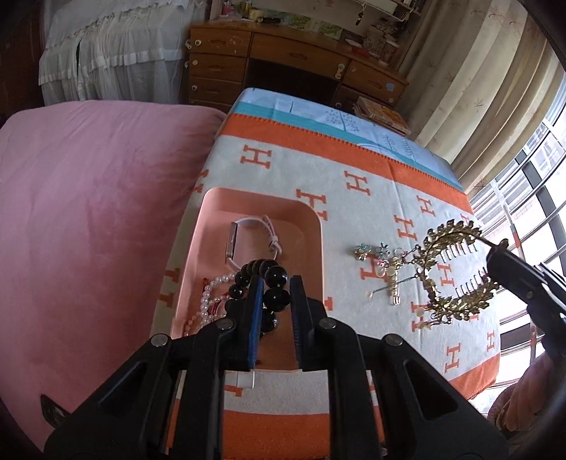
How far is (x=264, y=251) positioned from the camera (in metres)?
0.25

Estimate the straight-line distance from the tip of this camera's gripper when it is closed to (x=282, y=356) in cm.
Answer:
11.8

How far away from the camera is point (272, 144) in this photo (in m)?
0.35

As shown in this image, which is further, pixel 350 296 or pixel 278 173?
pixel 278 173

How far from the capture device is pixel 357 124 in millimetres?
475

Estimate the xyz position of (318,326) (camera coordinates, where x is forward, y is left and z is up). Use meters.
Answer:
(0.075, -0.016, -0.040)

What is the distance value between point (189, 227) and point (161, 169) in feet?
0.92

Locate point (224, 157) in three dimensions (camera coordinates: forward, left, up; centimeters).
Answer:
(31.5, 8.1, 9.7)

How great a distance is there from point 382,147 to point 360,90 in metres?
0.75

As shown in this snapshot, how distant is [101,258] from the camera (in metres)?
0.31

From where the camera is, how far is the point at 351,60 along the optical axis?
2.665 ft

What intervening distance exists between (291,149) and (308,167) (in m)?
0.05

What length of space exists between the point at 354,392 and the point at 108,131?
29.39 inches

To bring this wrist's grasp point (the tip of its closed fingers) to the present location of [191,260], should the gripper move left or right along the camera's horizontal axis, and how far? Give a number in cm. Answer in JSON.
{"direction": "left", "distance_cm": 8.2}

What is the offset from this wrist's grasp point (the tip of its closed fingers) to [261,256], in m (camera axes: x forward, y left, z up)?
(0.114, 0.018, -0.005)

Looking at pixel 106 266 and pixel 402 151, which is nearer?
pixel 106 266

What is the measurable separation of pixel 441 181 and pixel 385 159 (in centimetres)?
20.5

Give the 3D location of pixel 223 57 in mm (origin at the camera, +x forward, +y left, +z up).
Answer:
(883, 287, 866)

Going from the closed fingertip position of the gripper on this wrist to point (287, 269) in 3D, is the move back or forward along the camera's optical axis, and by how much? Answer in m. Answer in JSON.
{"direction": "forward", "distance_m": 0.113}

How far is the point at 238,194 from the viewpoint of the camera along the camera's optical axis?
0.24 meters

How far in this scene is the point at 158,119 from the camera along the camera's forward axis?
0.52 metres

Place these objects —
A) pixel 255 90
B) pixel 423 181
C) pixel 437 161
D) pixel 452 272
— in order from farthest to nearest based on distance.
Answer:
pixel 437 161 > pixel 255 90 > pixel 423 181 > pixel 452 272

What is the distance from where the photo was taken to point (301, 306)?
0.294 feet

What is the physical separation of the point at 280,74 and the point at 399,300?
116.4 centimetres

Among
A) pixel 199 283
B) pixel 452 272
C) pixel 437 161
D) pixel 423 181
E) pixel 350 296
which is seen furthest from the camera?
pixel 437 161

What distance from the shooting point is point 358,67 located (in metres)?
0.84

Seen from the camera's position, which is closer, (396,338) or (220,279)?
(396,338)
